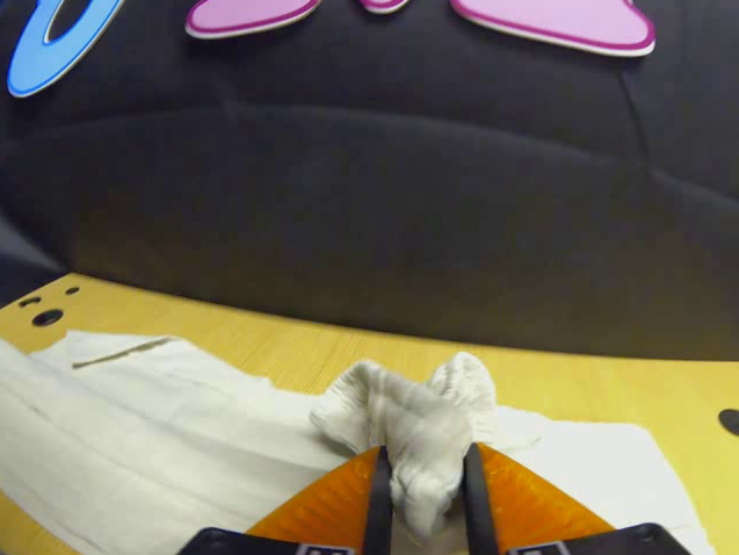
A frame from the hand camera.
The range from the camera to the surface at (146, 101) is 10 in.
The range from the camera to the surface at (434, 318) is 14 in.
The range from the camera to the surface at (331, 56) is 9 in.
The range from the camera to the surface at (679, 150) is 8 in.
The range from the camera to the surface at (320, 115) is 10 in.
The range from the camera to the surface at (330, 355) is 14 in.
